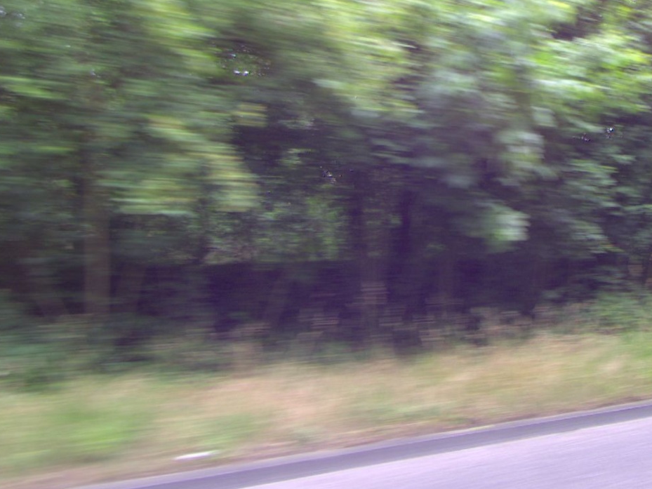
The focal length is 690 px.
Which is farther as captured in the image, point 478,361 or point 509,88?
point 478,361

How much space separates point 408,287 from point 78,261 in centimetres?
362

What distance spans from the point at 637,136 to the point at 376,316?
3900 mm

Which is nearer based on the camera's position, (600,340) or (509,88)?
(509,88)

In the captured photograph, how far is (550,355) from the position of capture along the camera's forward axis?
642 centimetres

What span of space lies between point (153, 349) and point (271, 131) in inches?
99.8

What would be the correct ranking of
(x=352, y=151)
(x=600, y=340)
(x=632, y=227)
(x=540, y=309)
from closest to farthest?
(x=352, y=151)
(x=600, y=340)
(x=540, y=309)
(x=632, y=227)

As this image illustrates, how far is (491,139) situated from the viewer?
19.5 ft

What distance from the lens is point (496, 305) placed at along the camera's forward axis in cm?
839

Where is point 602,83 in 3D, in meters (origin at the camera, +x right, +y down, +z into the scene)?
(3.11, -1.74, 7.46)

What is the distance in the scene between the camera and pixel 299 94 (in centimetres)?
619

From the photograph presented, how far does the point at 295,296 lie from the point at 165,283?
217 centimetres

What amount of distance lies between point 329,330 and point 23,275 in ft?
11.1

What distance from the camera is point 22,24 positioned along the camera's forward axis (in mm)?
5054

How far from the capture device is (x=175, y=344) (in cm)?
668

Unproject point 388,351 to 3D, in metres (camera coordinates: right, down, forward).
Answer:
(0.69, 1.12, 7.47)

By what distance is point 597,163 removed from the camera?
8.41 metres

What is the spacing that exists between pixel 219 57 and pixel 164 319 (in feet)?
8.42

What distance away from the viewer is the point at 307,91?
21.0 ft

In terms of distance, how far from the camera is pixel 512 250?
28.4 feet

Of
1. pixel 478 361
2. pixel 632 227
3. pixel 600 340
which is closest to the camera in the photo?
pixel 478 361

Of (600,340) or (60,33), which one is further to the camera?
(600,340)

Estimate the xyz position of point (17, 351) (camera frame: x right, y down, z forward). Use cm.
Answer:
(-234, 79, 558)
